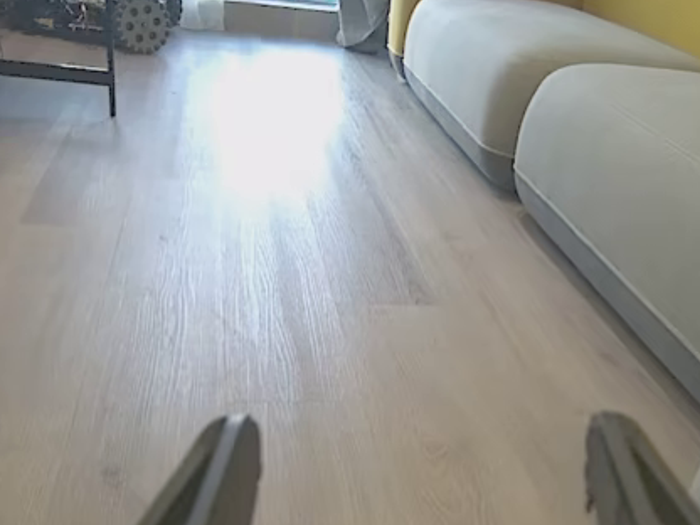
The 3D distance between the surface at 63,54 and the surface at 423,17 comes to 122 centimetres.
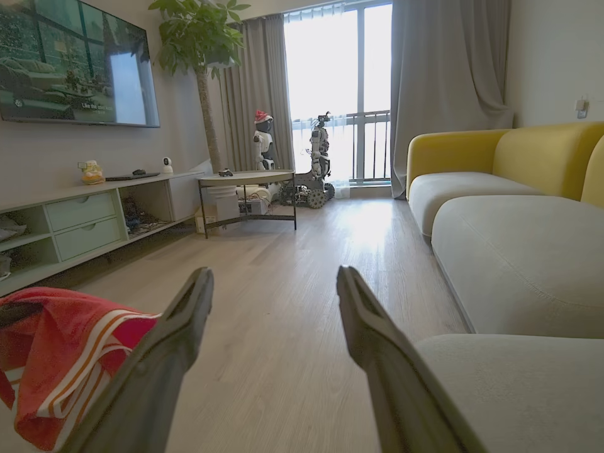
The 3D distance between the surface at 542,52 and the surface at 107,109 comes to 322 centimetres.
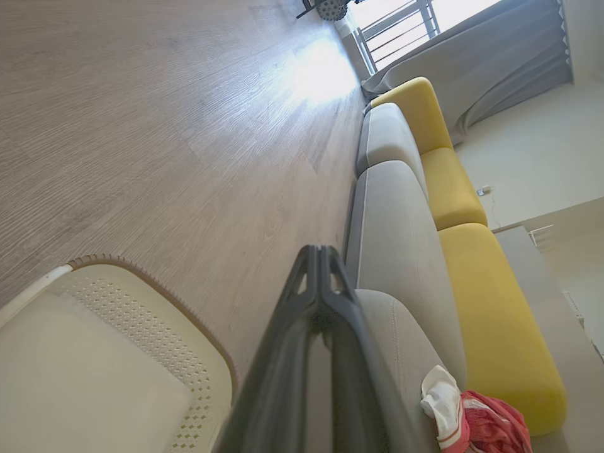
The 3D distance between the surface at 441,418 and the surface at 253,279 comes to 50 centimetres.
